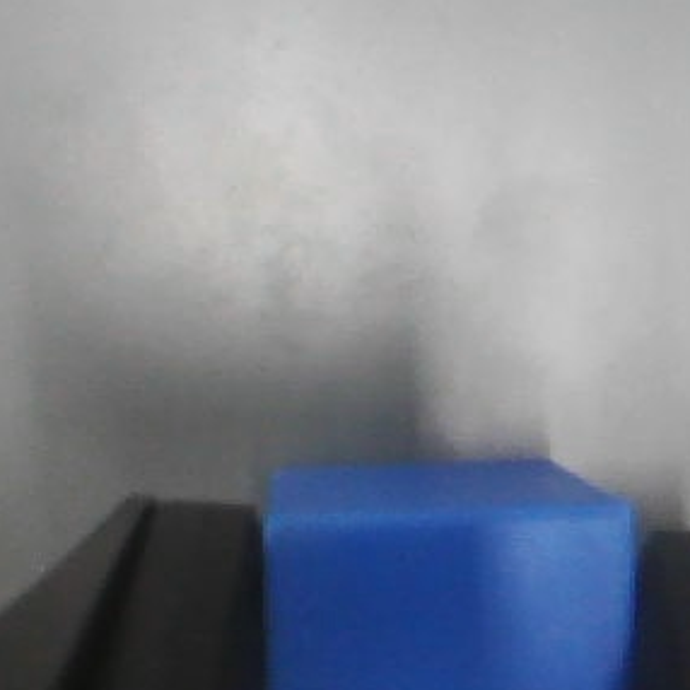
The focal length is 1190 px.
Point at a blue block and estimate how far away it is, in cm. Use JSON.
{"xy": [449, 601], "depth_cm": 10.6}
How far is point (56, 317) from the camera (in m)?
0.141
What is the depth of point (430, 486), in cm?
12.2
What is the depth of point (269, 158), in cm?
14.4
